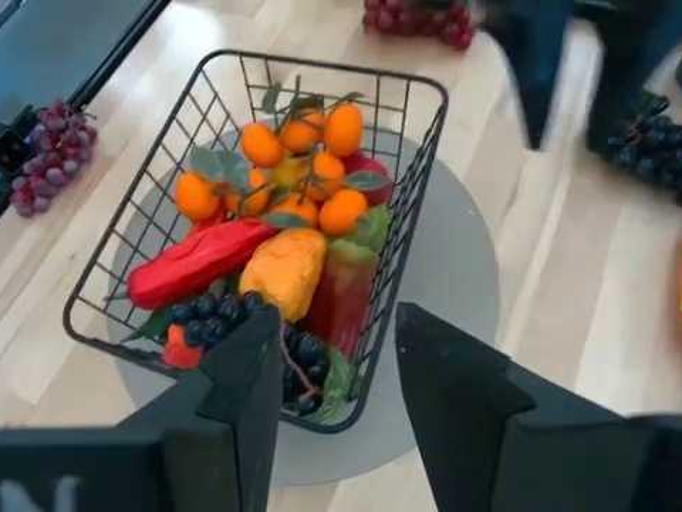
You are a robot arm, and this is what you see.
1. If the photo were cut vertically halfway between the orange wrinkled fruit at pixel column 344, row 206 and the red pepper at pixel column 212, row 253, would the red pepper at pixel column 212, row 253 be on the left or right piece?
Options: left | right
left
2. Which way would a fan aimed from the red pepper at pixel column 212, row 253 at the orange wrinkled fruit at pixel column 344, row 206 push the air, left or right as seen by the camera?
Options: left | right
right
